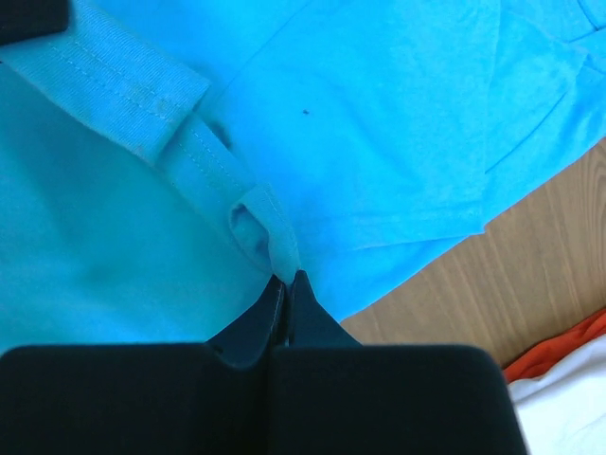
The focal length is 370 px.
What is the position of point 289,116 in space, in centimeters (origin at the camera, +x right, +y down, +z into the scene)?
(-0.8, -5.8, 19.1)

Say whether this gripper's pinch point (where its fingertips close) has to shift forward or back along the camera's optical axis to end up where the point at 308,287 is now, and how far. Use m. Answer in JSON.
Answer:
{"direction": "back", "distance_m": 0.026}

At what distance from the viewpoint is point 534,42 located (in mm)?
215

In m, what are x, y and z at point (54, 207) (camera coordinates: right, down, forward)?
(-0.117, -0.010, 0.171)

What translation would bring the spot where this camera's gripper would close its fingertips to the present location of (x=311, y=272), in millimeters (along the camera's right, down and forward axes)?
(10, 5, 65)

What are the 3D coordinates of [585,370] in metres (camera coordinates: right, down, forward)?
(0.187, 0.094, 0.245)

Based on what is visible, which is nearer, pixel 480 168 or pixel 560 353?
pixel 480 168

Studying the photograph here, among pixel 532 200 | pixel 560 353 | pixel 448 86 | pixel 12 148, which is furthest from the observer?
pixel 560 353

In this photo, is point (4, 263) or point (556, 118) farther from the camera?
point (556, 118)

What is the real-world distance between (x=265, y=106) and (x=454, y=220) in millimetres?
130

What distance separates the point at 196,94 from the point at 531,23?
0.196 m

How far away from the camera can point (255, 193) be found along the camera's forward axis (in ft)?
0.496

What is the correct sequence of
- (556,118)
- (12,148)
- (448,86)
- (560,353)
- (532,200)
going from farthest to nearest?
(560,353) > (532,200) > (556,118) > (448,86) > (12,148)

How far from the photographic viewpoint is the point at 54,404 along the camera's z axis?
3.1 cm

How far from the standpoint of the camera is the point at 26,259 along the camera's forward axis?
6.76 inches

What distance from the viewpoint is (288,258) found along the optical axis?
0.142 metres

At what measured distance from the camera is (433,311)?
0.256 metres

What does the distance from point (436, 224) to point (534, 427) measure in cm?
15.1

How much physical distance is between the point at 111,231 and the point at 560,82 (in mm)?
267

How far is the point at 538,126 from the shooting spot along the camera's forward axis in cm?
22.6

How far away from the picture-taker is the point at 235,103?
0.185 meters

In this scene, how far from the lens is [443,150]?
0.214 m

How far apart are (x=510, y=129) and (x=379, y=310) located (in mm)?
139

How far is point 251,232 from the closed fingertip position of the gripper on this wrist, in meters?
0.029

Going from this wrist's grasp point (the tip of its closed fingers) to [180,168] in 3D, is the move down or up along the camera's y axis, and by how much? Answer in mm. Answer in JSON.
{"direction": "up", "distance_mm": 47}

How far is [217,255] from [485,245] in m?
0.179
